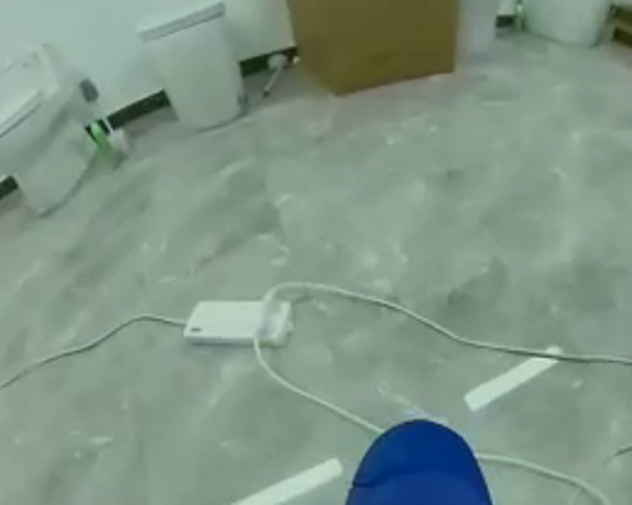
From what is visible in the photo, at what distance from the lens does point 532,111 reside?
1.237 meters

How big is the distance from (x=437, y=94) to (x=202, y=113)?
3.169ft

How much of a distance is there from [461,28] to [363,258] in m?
1.622

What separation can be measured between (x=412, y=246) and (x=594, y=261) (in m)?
0.410

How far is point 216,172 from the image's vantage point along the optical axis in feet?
4.416

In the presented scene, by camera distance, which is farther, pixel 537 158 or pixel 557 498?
pixel 537 158

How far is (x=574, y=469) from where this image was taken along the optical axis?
38.8 cm

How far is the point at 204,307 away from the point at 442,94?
4.054 feet

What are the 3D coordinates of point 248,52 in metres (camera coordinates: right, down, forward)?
(-0.418, -1.138, 2.180)

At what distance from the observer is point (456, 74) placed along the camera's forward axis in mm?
1620

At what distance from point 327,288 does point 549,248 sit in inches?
19.66

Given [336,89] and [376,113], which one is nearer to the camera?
[376,113]

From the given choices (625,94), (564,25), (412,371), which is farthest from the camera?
(564,25)

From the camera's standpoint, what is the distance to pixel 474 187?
0.942 metres

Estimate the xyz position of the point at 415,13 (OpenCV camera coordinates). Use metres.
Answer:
(0.346, -1.010, 1.464)

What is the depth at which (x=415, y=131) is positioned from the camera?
1.250 meters

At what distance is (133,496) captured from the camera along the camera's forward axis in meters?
0.578

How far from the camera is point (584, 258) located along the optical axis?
67.5 cm

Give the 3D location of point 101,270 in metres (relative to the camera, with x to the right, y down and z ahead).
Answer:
(-0.640, 0.031, 1.121)

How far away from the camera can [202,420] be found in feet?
2.129

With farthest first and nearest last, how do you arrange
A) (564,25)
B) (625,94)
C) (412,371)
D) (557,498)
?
(564,25) → (625,94) → (412,371) → (557,498)

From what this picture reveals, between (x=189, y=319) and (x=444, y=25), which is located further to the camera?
(x=444, y=25)

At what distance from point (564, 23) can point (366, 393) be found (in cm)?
252.3
